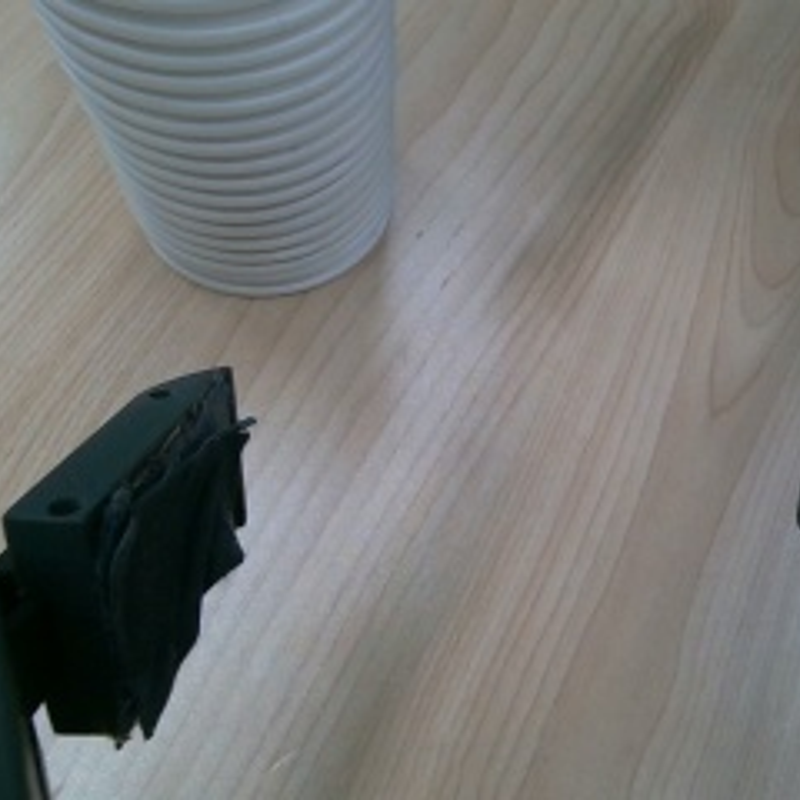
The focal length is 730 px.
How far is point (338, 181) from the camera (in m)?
0.169
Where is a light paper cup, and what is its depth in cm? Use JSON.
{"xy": [235, 91], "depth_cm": 13.5}
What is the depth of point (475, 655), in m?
0.161
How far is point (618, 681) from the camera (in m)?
0.161
